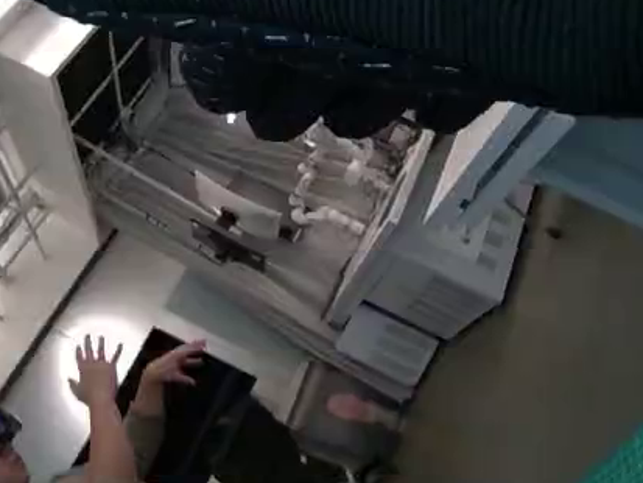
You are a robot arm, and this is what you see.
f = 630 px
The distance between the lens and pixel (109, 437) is one hundred ten centimetres.
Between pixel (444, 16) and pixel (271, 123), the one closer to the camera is pixel (444, 16).
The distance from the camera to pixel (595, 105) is eight centimetres.
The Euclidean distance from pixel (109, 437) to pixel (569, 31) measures one hundred sixteen centimetres.
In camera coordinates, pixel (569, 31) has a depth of seven centimetres.
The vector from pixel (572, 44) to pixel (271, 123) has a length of seven centimetres.
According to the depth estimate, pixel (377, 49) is eight centimetres from the camera.
